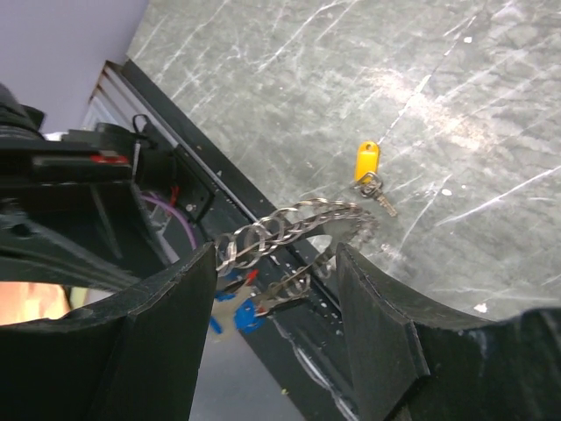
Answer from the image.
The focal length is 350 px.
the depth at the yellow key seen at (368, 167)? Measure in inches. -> 14.1 in
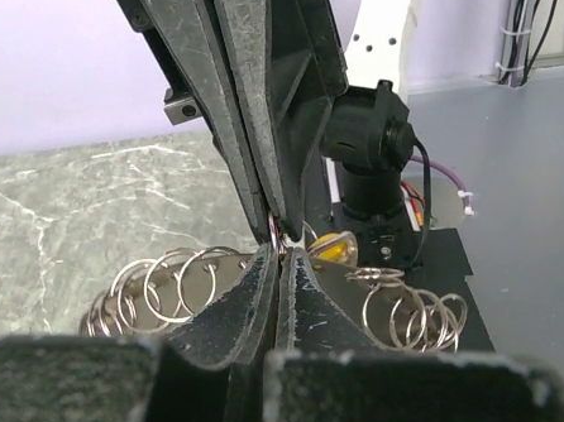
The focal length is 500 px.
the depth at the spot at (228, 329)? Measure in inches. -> 3.4 in
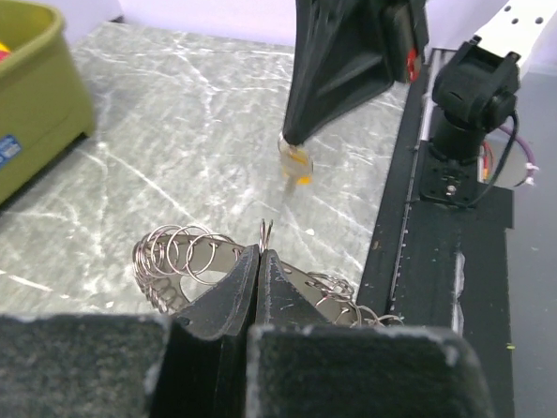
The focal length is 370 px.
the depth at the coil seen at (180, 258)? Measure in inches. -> 6.8 in
